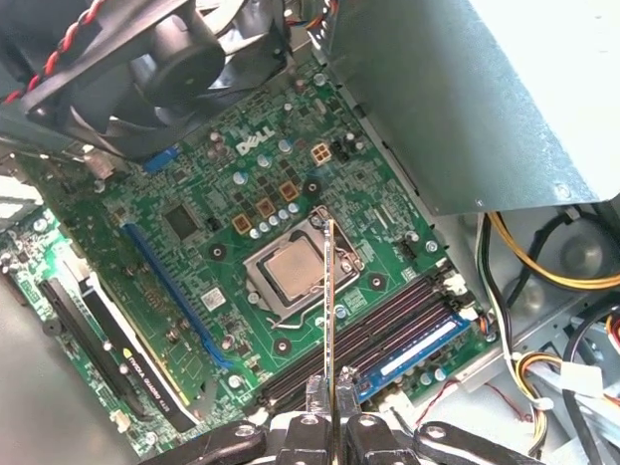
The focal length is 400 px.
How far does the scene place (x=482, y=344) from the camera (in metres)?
0.265

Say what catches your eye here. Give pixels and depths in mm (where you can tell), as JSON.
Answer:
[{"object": "processor socket", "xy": [292, 270], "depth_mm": 254}, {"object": "fan", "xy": [173, 54], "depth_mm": 142}, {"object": "ram", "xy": [330, 294]}]

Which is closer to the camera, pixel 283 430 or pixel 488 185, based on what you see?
pixel 283 430

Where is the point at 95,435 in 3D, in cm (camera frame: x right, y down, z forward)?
(-13.4, 12.7, 24.0)

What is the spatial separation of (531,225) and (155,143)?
0.249 meters

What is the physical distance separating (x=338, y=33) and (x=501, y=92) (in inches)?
4.85

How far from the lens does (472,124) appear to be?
0.161 metres

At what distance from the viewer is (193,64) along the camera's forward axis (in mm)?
151

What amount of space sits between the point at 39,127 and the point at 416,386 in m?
0.260

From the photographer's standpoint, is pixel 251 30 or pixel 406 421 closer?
pixel 251 30

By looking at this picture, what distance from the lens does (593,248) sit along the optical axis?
0.279m

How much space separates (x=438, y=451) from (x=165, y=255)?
0.212m

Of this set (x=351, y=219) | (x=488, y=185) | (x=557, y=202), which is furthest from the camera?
(x=351, y=219)

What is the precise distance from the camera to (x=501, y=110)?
0.138 metres

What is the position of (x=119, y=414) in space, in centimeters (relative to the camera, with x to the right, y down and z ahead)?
(-12.4, 11.9, 25.2)

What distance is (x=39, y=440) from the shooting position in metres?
0.206

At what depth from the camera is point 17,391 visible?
212 mm

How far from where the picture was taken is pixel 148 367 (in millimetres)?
185
